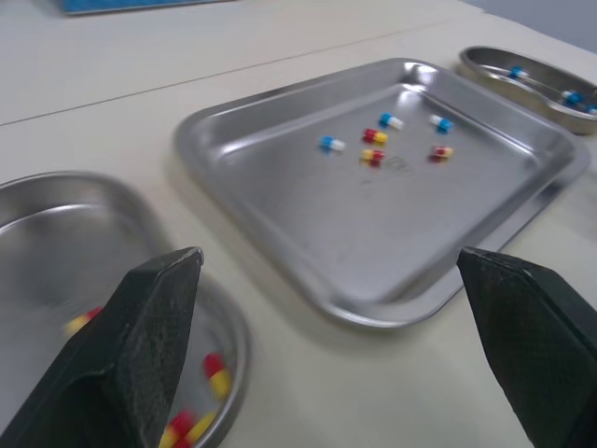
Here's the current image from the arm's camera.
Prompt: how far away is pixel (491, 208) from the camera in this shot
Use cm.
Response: 27.1

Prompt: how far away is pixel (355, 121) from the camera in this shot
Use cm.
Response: 33.3

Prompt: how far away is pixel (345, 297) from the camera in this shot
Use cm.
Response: 18.1

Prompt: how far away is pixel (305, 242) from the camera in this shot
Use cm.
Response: 23.1

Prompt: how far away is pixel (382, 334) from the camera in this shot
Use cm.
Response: 19.0

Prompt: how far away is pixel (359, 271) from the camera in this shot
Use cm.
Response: 21.7

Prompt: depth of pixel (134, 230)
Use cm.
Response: 20.6

